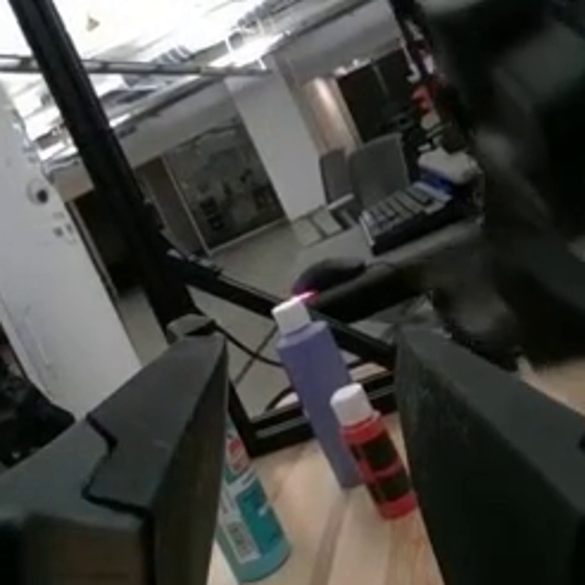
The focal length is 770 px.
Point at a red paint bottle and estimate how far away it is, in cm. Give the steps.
Location: (367, 436)
Endpoints: (344, 386), (402, 514)
Span in pixels = sqrt((402 - 344)**2 + (514 - 386)**2) = 141 px
True span ~ 10.4 cm
Distance from the camera = focal length * true span / span in pixels = 770 * 10.4 / 141 = 56.8 cm
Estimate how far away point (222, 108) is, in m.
5.467
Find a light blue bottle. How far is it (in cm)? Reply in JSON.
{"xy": [250, 533], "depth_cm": 57.8}
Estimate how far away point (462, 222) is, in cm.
117.5
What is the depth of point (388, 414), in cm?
76.7
